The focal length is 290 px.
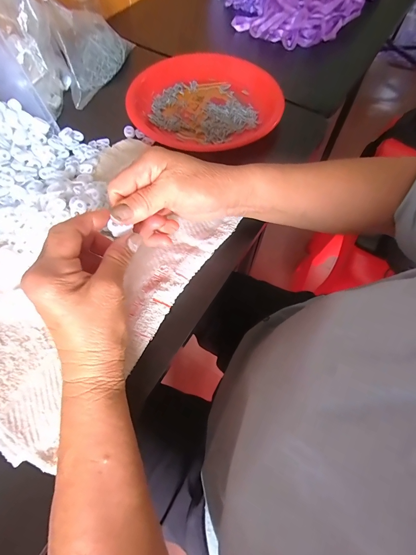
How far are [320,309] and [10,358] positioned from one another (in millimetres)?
319

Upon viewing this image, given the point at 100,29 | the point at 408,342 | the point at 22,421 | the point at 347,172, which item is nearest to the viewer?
the point at 408,342

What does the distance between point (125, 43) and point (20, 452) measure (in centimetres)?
61.3

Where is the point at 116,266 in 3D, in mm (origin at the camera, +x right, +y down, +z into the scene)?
(-74, -9, 231)

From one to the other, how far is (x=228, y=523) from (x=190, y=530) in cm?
18.9

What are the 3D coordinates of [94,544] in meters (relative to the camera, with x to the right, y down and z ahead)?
(-0.072, 0.169, 0.181)

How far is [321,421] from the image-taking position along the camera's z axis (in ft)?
0.639

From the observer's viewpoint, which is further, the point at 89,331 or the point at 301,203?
the point at 301,203

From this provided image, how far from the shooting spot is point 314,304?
1.125 ft

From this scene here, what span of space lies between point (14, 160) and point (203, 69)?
333 millimetres

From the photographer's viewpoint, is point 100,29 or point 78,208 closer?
point 78,208

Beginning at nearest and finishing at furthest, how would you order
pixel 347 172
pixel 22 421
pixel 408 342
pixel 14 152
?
pixel 408 342 < pixel 22 421 < pixel 347 172 < pixel 14 152

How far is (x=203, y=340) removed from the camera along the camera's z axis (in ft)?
2.073

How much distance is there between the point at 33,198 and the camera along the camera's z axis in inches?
13.50

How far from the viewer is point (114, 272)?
22.6cm

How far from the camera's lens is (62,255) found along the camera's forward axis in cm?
20.7

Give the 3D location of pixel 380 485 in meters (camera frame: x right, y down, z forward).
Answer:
(0.091, 0.110, 0.152)

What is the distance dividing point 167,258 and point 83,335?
139mm

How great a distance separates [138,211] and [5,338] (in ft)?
0.599

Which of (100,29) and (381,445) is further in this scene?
(100,29)

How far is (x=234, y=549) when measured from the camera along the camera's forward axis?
7.48 inches

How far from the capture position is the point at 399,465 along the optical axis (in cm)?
15.4

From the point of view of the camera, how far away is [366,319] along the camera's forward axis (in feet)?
0.774
